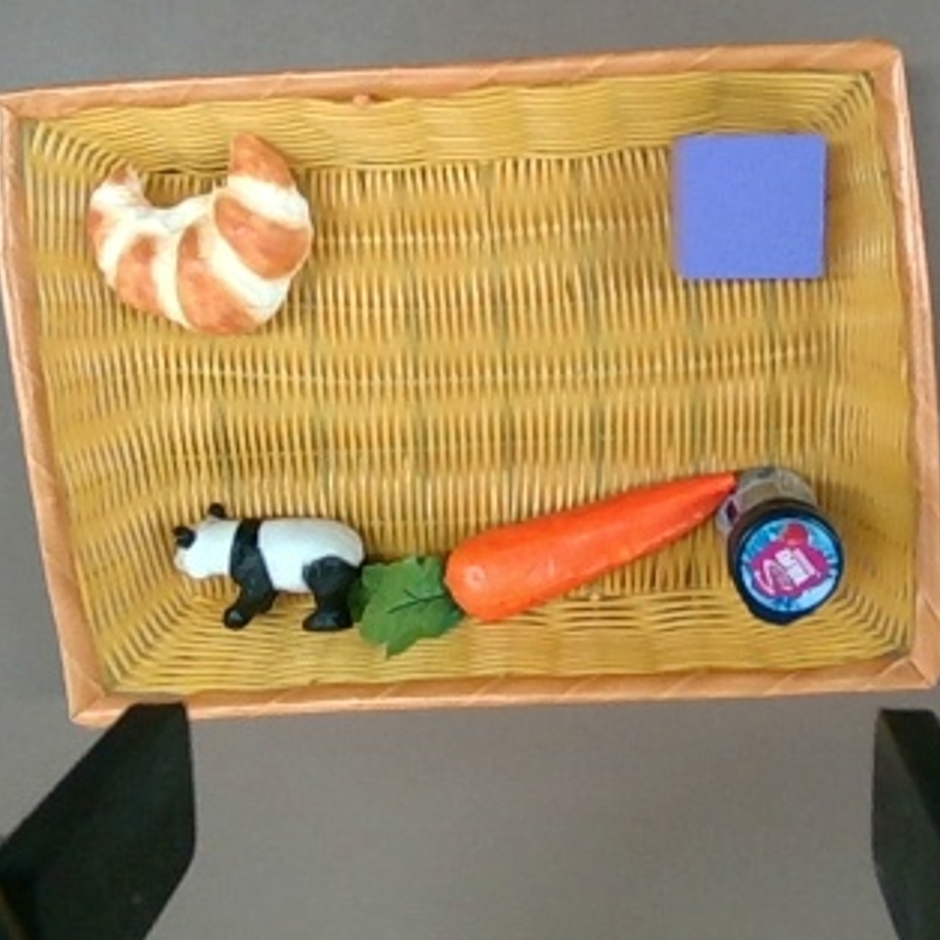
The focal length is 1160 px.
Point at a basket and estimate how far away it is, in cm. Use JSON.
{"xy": [492, 354], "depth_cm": 56.0}
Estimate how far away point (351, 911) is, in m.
0.595
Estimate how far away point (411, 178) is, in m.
0.554
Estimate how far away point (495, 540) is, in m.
0.543
